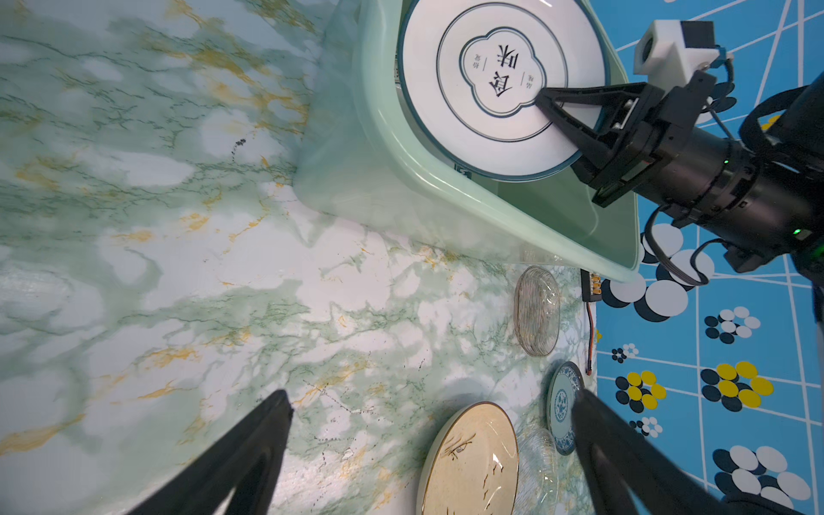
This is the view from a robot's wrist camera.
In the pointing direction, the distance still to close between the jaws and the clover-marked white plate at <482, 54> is 21.9 centimeters.
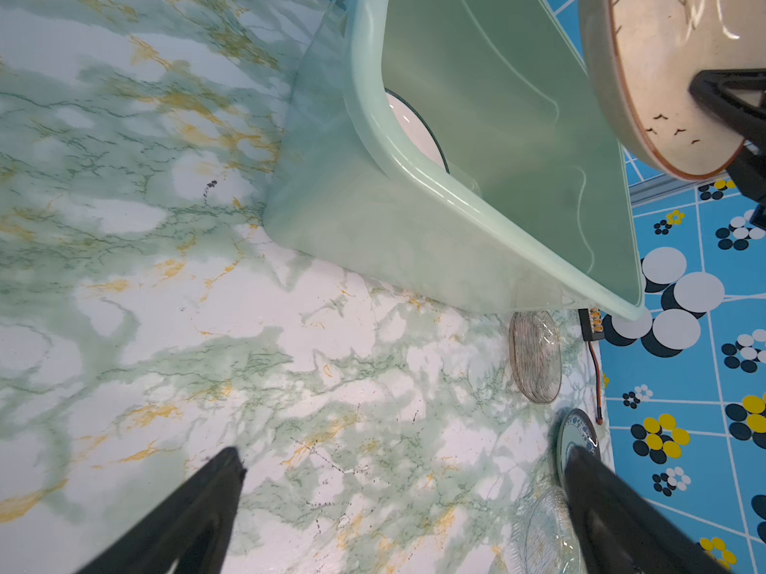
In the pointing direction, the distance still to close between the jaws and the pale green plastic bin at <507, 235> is 11.8 centimeters.
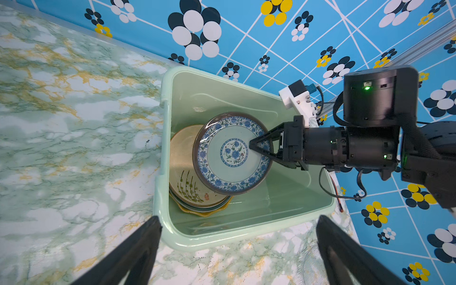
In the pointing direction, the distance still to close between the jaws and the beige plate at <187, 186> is 19.3 centimeters.
